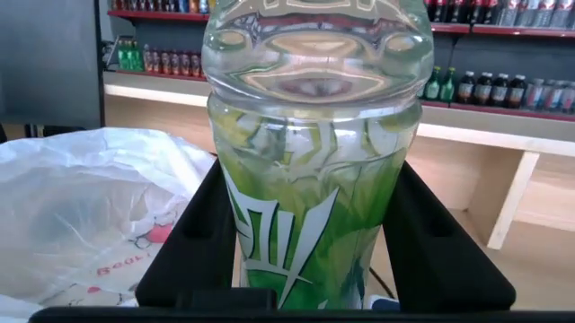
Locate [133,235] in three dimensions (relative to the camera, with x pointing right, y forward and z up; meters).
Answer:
(-0.214, 0.417, -0.105)

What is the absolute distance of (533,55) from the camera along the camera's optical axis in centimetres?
147.8

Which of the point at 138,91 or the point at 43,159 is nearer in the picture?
the point at 43,159

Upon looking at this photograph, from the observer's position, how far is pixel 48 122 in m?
0.539

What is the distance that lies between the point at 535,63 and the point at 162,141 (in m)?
1.847

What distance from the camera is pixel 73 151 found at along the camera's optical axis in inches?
14.01

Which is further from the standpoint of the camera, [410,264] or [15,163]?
[15,163]

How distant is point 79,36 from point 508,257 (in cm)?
76.1

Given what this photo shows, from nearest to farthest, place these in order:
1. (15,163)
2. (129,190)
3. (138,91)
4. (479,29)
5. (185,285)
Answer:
(185,285) < (15,163) < (129,190) < (138,91) < (479,29)

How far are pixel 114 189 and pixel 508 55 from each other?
1.851 metres

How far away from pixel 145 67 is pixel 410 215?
2.008m

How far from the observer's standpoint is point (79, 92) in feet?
1.722

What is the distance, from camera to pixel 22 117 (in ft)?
1.762

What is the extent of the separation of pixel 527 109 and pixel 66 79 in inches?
71.35

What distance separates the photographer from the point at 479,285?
65 millimetres

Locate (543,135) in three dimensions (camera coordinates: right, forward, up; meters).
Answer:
(0.330, 0.379, 0.033)

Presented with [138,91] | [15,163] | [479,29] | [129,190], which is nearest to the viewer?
[15,163]

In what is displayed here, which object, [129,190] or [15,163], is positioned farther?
[129,190]

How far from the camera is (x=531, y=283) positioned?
37.1 centimetres

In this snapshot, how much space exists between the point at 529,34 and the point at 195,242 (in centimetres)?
177.0

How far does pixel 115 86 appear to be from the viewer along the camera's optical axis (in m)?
0.537

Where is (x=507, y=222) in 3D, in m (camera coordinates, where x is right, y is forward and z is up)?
(0.310, 0.414, -0.086)

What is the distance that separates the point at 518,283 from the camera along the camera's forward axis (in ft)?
1.223
